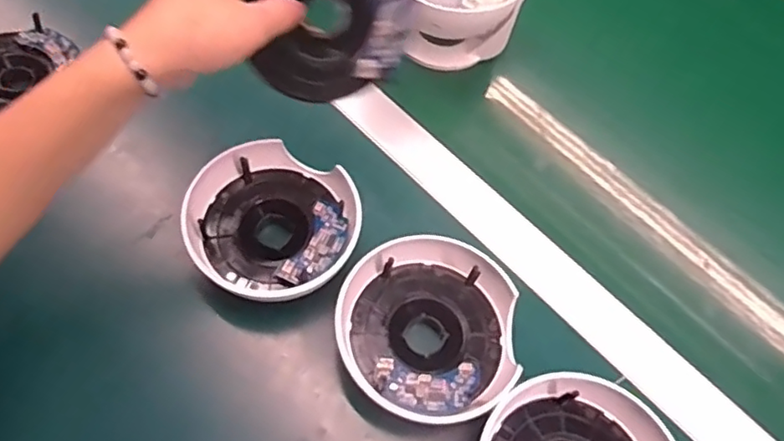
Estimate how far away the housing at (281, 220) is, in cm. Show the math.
Edges: (180, 220), (362, 220)
True span: about 12.6 cm
Span in the image = 362 - 180 = 182 px
Focal length: about 600 px
Depth = focal length * true span / span in the image = 600 * 12.6 / 182 = 41.5 cm
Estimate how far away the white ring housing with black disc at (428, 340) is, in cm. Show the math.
Edges: (430, 234), (431, 425)
True span: about 12.4 cm
Span in the image = sqrt((431 - 430)^2 + (425 - 234)^2) = 191 px
Depth = focal length * true span / span in the image = 600 * 12.4 / 191 = 39.0 cm
